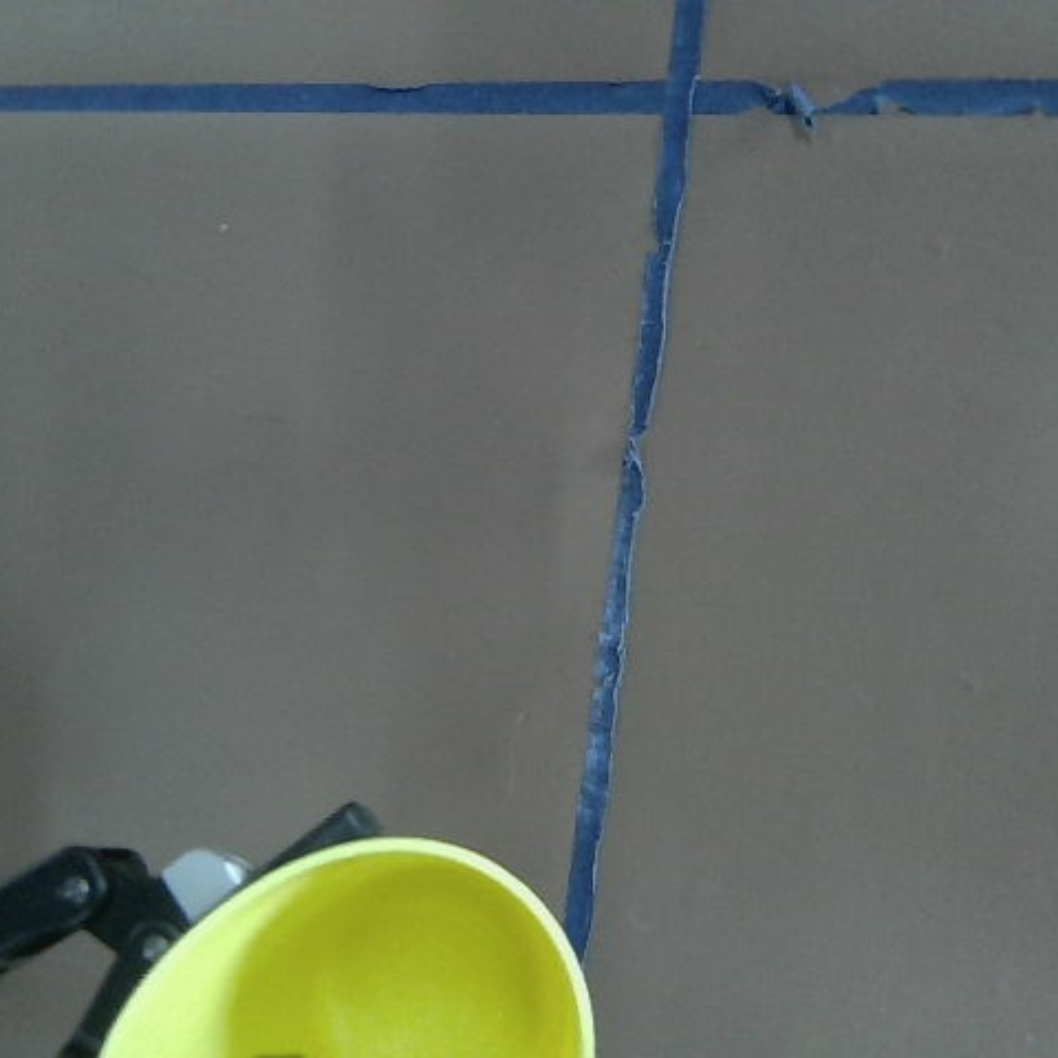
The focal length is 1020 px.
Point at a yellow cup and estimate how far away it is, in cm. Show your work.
Pixel: (380, 946)
Edge pixels: (175, 947), (569, 947)
Apparent size = 569 - 175 = 394 px
Actual size ≈ 6.9 cm
Distance = focal length * actual size / apparent size = 1020 * 6.9 / 394 = 17.9 cm
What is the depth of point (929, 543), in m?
0.300
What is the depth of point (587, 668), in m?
0.341
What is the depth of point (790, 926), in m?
0.324
